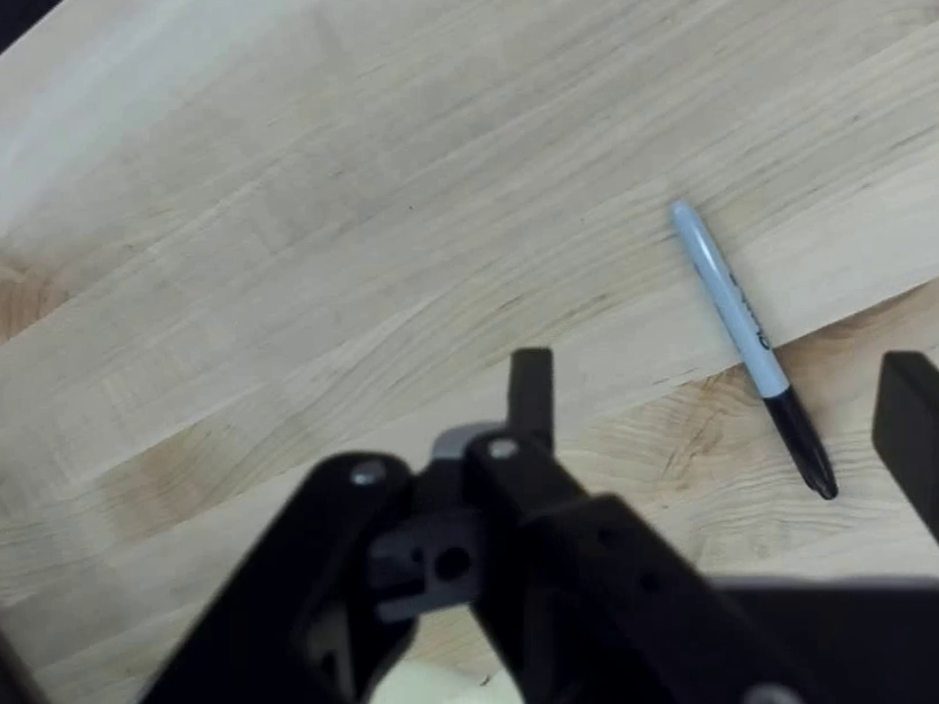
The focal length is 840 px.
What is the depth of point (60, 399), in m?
0.443
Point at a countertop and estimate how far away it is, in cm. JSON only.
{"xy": [343, 206], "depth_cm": 37.0}
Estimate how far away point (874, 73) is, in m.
0.302
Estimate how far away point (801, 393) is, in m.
0.342
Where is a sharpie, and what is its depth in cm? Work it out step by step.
Pixel: (725, 291)
Edges: (677, 200), (832, 499)
Size in pixels = √((832 - 677)² + (499 - 200)²) = 337 px
Real size ≈ 13.9 cm
Depth = focal length · real size / size in pixels = 840 · 13.9 / 337 = 34.6 cm
